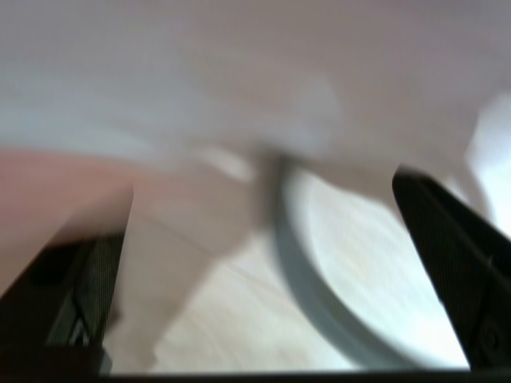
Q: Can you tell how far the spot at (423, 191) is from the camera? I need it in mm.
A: 118 mm.
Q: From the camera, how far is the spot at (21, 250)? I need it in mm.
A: 233 mm.
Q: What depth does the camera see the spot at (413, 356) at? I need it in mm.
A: 258 mm.
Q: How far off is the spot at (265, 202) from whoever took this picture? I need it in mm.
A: 243 mm.
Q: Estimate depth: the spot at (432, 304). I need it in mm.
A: 228 mm.
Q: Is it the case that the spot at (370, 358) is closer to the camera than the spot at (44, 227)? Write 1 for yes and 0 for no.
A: 0
